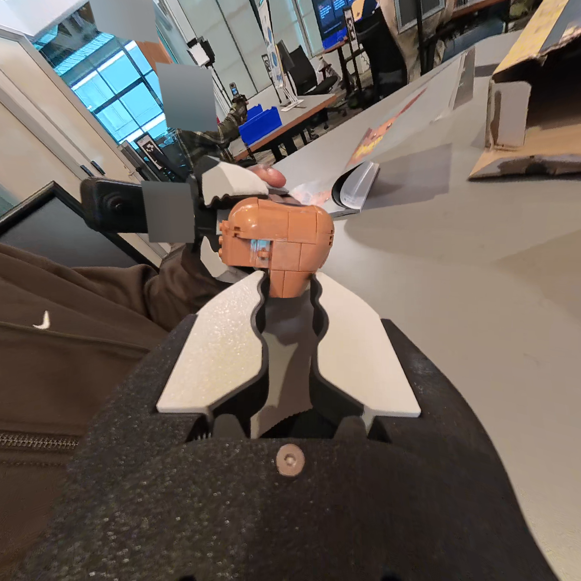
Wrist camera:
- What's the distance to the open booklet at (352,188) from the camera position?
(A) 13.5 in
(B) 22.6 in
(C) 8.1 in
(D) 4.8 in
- (A)
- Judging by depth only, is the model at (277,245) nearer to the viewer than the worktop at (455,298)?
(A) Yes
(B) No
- (A)
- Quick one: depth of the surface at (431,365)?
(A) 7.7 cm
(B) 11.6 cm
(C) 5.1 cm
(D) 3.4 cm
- (A)
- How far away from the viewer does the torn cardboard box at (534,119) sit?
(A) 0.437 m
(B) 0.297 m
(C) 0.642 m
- (B)
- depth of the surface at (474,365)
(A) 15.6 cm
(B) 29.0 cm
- (A)
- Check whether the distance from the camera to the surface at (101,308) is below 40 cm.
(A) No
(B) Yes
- (B)
